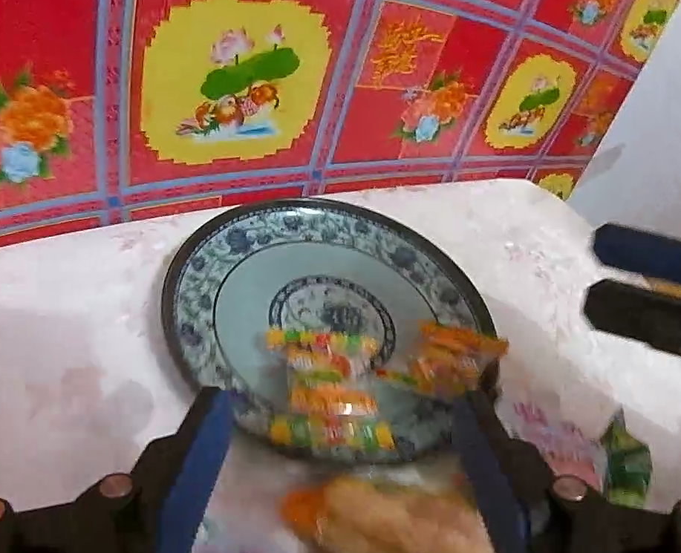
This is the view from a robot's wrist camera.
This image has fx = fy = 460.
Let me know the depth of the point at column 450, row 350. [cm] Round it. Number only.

21

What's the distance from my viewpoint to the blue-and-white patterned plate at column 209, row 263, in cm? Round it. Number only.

24

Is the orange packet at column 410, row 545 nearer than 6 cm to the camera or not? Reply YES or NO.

NO

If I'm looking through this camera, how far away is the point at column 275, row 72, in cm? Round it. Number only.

25

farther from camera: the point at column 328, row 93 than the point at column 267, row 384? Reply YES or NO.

YES

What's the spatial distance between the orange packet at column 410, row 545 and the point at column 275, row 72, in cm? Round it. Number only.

25

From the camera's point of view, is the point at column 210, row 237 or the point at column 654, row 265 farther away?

point at column 210, row 237

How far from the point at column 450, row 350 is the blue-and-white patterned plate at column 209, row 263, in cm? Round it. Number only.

13

